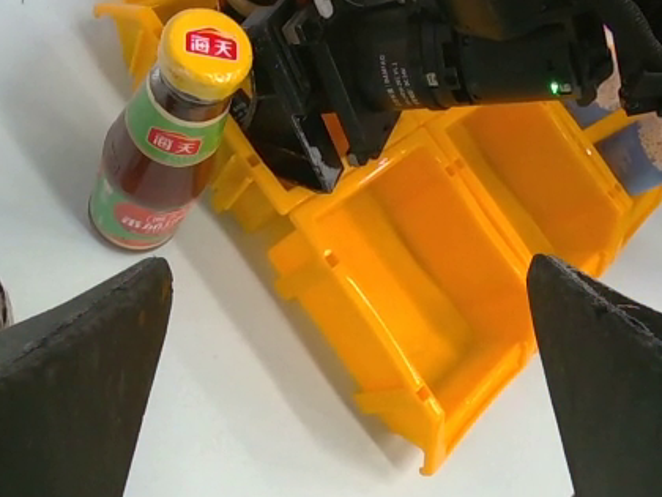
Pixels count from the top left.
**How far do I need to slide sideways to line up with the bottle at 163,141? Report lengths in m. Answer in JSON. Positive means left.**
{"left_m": 0.078}

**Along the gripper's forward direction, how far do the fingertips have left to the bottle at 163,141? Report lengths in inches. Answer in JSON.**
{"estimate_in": 4.0}

